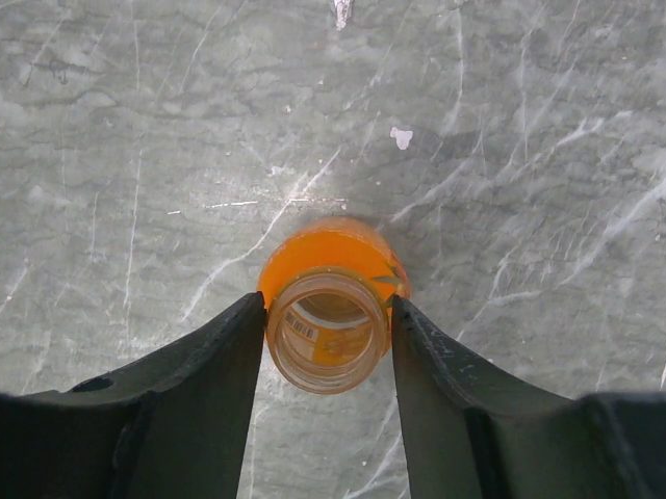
Query: i need the depth for point (x=223, y=426)
Result: 10.4 centimeters
Query: Which is closer to the camera if you compare point (x=608, y=121) and point (x=351, y=346)?
Result: point (x=351, y=346)
Query: Estimate depth: point (x=385, y=335).
Result: 14.9 centimeters
Query: How far away does point (x=227, y=228) sit from the point where this was shot?
Result: 25.3 centimeters
